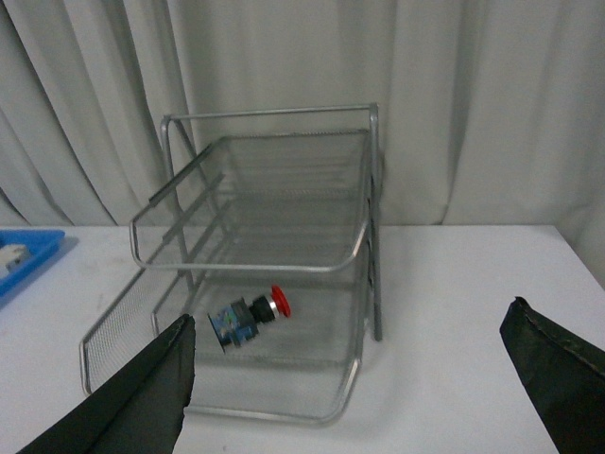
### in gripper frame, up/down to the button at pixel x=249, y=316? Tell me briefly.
I'd say 19.3 cm down.

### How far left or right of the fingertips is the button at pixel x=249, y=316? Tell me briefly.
I'd say 6.3 cm to the left.

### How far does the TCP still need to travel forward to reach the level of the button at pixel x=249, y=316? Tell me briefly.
Around 20.9 cm forward.

